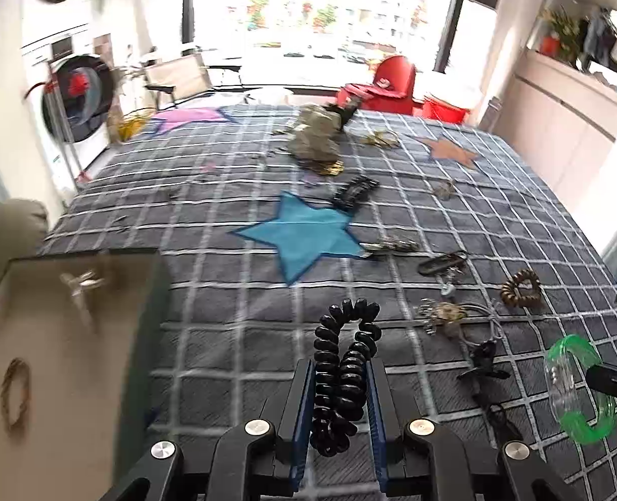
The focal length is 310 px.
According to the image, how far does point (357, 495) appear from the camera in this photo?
0.14 m

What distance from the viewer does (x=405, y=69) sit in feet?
5.02

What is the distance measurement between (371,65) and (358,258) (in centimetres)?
215.6

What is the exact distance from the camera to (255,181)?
1.179 ft

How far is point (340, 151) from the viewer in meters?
0.43

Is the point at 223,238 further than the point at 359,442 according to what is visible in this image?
Yes

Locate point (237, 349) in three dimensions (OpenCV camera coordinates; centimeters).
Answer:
(-5.0, 6.8, 20.5)

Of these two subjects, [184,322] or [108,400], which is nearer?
[108,400]

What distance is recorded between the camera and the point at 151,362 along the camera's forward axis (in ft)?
0.61

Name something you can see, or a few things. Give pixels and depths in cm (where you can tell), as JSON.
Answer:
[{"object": "open box", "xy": [146, 347], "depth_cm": 18.2}, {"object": "black spiral hair tie", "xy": [345, 372]}]

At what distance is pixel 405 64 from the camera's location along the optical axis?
59.88 inches

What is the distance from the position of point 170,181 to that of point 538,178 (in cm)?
62.1

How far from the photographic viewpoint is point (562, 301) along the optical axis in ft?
0.82

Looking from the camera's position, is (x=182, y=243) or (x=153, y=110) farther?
(x=153, y=110)

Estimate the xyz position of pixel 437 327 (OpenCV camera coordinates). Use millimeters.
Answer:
(101, 59, 225)

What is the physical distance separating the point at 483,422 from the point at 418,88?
2.15 m

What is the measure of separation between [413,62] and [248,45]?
1.08 m

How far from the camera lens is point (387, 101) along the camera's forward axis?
155.3 centimetres
